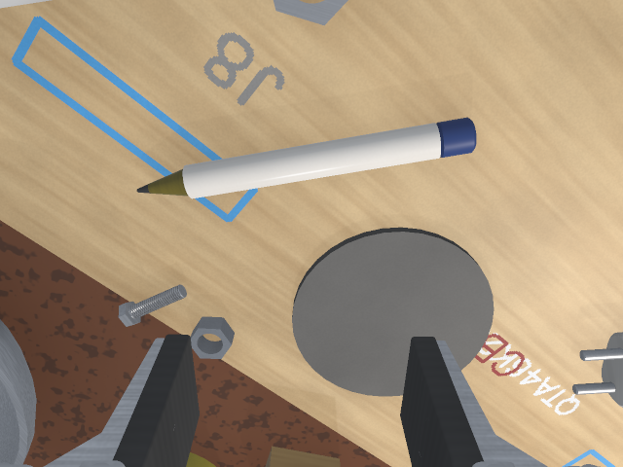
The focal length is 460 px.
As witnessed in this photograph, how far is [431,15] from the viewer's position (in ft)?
0.48

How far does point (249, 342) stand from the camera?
20.5 centimetres

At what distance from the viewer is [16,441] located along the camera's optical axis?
0.20 meters

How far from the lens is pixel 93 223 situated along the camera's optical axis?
17.9 centimetres

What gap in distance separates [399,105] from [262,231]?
7.0 cm

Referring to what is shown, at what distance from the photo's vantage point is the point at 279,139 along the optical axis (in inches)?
6.48

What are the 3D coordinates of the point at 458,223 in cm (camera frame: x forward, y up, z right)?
(17.9, 0.4, 5.8)

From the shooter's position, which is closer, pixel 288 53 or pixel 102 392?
pixel 288 53

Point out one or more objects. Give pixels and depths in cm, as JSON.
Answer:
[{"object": "nut", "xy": [210, 345], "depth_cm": 20.1}, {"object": "bolt", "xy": [149, 305], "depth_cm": 18.7}, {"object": "marker", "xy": [319, 160], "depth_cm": 15.5}, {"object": "coaster", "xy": [388, 306], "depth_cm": 19.1}]

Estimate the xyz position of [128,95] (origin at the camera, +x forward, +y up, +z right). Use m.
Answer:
(0.158, 0.048, -0.063)

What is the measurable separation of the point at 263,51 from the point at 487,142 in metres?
0.09

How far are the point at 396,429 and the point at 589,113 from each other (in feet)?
0.54

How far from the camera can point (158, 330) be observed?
7.95 inches

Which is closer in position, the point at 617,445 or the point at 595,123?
the point at 595,123

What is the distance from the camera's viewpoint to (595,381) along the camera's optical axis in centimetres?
21.4

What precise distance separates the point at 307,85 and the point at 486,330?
0.13 metres

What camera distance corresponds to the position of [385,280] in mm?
185

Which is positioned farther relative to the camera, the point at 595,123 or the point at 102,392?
the point at 102,392
